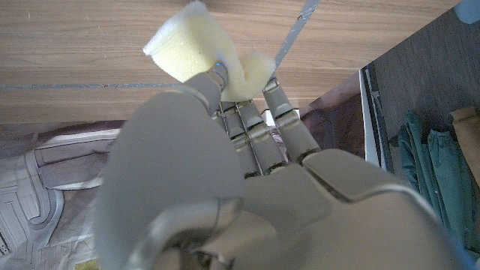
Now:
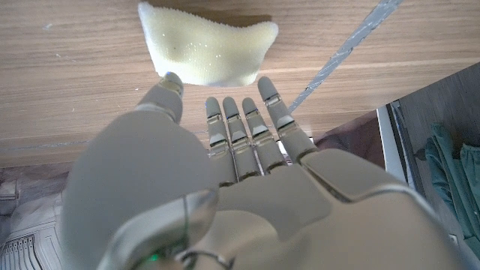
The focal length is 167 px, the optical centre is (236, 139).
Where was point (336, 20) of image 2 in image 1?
out of view
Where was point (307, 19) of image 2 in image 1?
out of view
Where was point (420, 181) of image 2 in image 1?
[391, 165]
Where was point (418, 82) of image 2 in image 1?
[404, 26]
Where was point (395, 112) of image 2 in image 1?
[374, 101]
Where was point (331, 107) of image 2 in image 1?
[319, 58]
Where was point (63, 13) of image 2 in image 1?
out of view
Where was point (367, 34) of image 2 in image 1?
out of view
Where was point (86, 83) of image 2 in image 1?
out of view
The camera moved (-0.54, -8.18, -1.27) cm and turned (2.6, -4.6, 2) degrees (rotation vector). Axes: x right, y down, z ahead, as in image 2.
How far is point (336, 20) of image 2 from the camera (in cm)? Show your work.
In image 1: out of view, so can't triangulate
Depth by eye ≈ 14.1 cm
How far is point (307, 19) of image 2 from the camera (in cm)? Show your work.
In image 1: out of view, so can't triangulate
Depth by eye ≈ 13.7 cm
